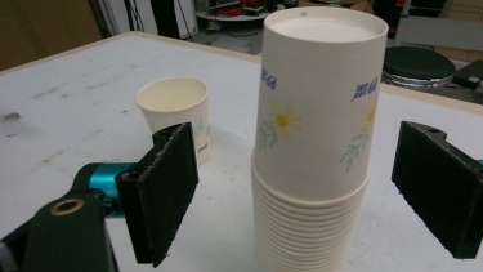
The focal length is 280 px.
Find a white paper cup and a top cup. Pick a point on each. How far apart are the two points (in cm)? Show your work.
White paper cup: pixel (171, 99), depth ≈ 30.9 cm
Top cup: pixel (323, 53), depth ≈ 10.4 cm
Offset in the image plane ≈ 13.3 cm
Depth offset = 30.9 − 10.4 = 20.5 cm
Distance = √(offset in the image plane² + depth offset²) = √(13.3² + 20.5²) = 24.4 cm
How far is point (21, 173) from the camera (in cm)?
30.7
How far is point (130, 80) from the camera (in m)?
0.49
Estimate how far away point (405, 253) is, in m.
0.23
